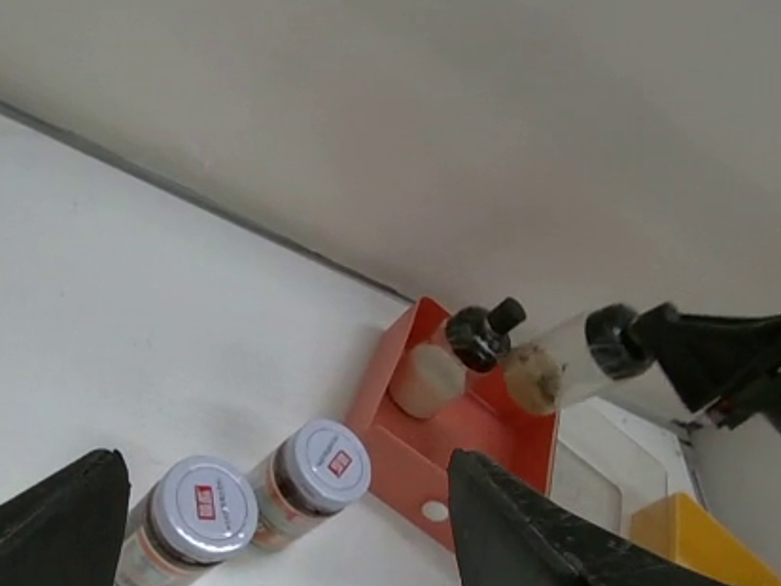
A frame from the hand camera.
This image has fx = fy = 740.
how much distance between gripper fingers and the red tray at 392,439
approx. 431 millimeters
